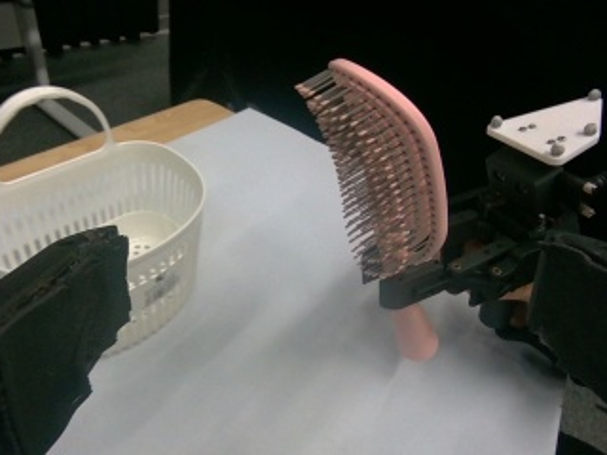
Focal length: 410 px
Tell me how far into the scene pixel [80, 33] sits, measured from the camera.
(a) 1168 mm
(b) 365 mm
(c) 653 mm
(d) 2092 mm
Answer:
(d) 2092 mm
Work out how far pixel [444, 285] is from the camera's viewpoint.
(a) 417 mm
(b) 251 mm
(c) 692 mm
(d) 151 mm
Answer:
(b) 251 mm
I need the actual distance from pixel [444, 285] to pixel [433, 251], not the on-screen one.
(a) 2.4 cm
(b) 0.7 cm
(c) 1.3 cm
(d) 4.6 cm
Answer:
(d) 4.6 cm
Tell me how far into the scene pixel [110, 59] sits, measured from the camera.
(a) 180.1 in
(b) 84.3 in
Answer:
(b) 84.3 in
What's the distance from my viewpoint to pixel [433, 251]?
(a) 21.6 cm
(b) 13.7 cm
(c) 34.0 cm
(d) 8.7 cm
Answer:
(a) 21.6 cm
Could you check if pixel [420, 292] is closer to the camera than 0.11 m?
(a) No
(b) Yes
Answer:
(a) No
